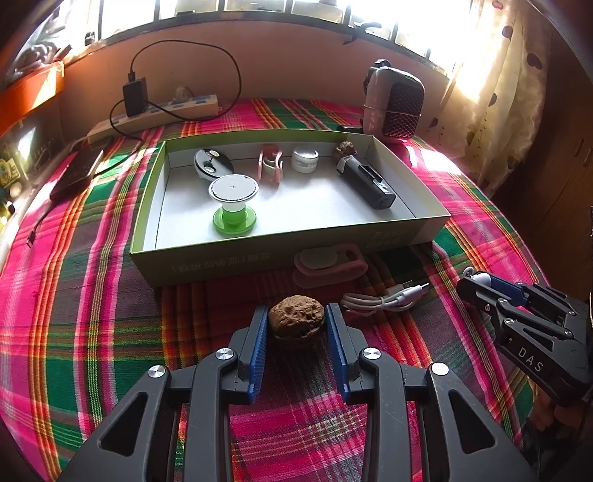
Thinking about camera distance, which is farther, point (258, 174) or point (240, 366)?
point (258, 174)

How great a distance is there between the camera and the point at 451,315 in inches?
5.70

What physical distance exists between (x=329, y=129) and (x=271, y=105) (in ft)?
0.49

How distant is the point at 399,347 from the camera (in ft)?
0.41

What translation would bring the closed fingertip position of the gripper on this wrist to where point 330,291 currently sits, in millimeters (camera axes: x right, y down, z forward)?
(22, -9, 15)

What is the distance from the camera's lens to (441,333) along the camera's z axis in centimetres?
13.5

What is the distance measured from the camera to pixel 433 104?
0.52 m

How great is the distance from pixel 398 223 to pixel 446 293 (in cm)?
7.6

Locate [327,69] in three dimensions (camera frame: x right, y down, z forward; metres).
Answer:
(0.070, -0.421, 0.402)

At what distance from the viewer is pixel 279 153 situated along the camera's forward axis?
0.21m

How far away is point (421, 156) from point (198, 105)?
39.9 centimetres

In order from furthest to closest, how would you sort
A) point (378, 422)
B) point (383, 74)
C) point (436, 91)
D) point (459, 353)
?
point (436, 91) → point (383, 74) → point (459, 353) → point (378, 422)

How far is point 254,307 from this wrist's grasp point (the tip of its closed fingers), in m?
0.03

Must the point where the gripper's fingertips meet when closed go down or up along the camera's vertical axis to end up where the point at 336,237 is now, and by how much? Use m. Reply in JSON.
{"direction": "up", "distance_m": 0.043}

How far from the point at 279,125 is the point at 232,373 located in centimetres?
34.2

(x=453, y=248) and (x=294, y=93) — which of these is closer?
(x=453, y=248)

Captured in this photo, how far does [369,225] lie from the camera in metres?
0.14

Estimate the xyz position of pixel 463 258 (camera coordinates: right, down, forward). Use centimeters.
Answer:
(16.9, 0.7, 18.7)

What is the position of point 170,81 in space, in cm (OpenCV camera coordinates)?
(-26.3, -35.6, 32.2)

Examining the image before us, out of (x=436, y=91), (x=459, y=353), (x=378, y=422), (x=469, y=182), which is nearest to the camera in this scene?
(x=378, y=422)

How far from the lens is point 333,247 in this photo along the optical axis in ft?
0.47

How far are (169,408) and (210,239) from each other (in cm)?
12.0

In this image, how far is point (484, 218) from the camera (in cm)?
25.1

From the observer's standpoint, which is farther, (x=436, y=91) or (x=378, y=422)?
(x=436, y=91)

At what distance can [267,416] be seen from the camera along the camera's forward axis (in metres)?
0.09

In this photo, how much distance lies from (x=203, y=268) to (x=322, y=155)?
0.20m

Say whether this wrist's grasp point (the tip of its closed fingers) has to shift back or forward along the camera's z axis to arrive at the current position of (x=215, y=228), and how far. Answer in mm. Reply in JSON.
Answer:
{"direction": "forward", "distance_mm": 32}
